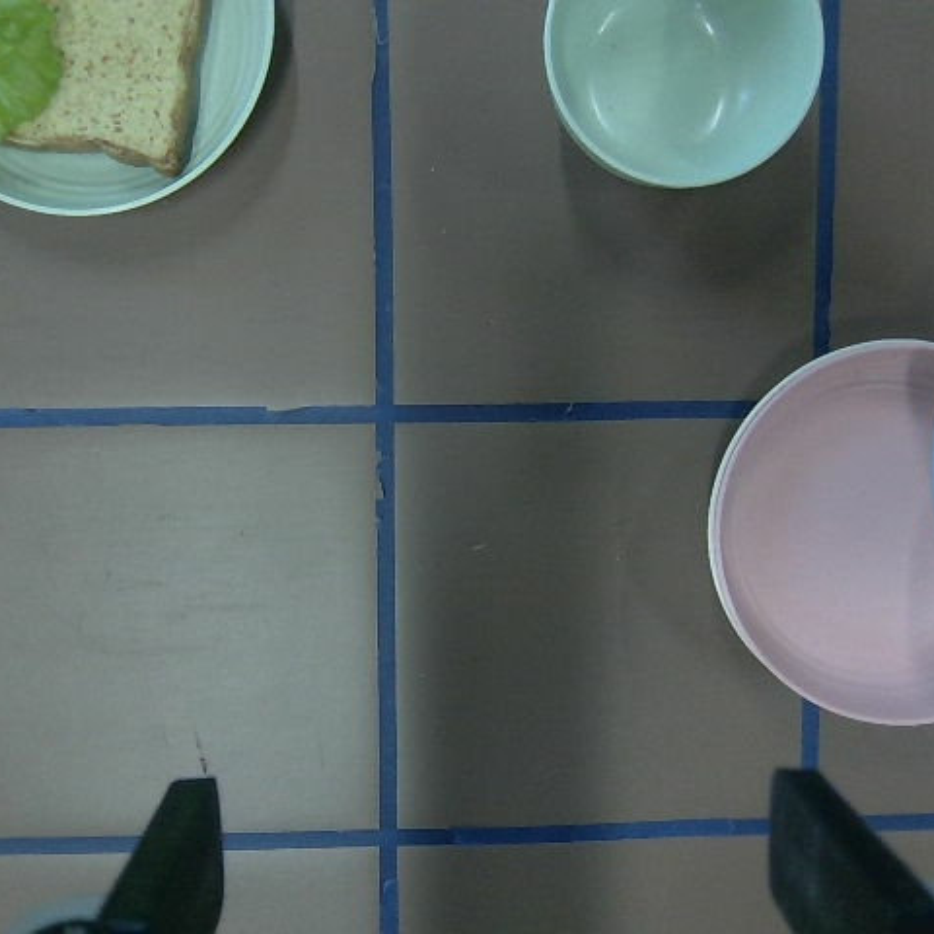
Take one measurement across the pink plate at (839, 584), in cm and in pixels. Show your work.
Physical size ≈ 20.3 cm
Edges: (812, 362), (900, 725)
Apparent size = √((900 - 812)² + (725 - 362)²) = 374 px
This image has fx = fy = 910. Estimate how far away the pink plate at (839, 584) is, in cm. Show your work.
Depth = focal length · physical size / apparent size = 910 · 20.3 / 374 = 49.4 cm
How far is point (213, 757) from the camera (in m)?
0.52
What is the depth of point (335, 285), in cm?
49.1
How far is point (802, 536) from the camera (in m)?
0.50
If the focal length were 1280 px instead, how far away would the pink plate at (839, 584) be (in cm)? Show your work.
Depth = focal length · physical size / apparent size = 1280 · 20.3 / 374 = 69.5 cm
